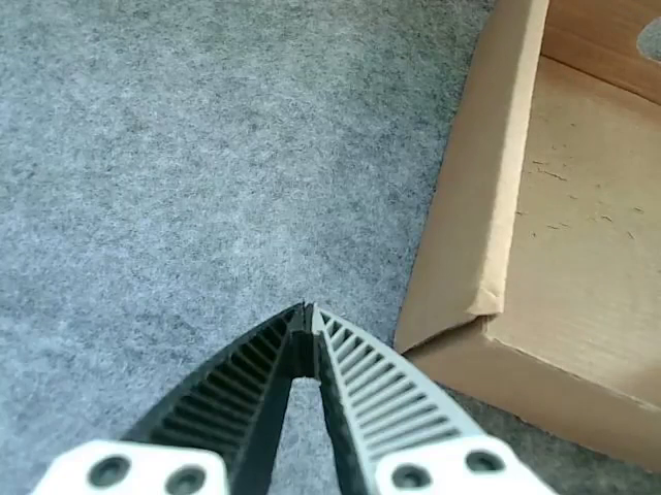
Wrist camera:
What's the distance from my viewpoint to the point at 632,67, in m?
0.236m.
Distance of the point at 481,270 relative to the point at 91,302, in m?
0.122m.
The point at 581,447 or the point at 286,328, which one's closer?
The point at 286,328.
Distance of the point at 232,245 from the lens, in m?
0.169m.
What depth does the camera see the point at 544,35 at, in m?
0.234m.
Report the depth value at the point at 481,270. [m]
0.110m.
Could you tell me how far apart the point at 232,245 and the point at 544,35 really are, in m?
0.189m.
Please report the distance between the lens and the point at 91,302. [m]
0.153m.
